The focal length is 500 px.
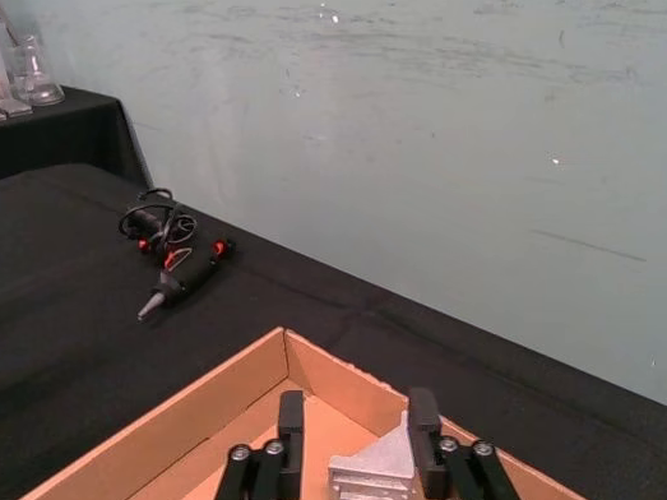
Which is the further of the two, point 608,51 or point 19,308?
point 608,51

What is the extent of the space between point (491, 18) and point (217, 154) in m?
0.623

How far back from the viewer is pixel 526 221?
2.038 feet

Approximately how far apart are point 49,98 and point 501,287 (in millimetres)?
1122

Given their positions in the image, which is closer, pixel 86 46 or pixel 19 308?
pixel 19 308

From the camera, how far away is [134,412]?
1.048ft

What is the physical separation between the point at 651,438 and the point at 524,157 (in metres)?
0.369

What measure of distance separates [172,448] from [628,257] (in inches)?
20.08

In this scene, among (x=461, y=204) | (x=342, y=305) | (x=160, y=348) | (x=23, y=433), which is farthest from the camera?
(x=461, y=204)

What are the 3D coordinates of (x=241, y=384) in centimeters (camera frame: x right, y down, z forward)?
(-5.6, 8.2, 30.6)

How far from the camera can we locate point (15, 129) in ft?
3.367

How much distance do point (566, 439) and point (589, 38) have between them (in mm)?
395

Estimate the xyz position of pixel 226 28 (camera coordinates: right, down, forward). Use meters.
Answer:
(-0.183, -0.379, 0.839)

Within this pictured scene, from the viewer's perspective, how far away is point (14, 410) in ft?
1.054

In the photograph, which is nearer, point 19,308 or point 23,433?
point 23,433

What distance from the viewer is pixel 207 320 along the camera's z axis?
0.399 metres

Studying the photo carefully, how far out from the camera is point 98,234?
1.751ft

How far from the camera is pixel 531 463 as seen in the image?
281mm

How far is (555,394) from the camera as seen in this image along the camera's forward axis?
32.3 cm

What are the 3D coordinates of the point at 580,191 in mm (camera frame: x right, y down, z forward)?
(275, -65, 562)

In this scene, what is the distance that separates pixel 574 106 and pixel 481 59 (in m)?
0.117

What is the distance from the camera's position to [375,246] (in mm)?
817

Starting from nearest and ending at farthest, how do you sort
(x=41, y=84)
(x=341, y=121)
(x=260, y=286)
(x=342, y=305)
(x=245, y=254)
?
(x=342, y=305), (x=260, y=286), (x=245, y=254), (x=341, y=121), (x=41, y=84)
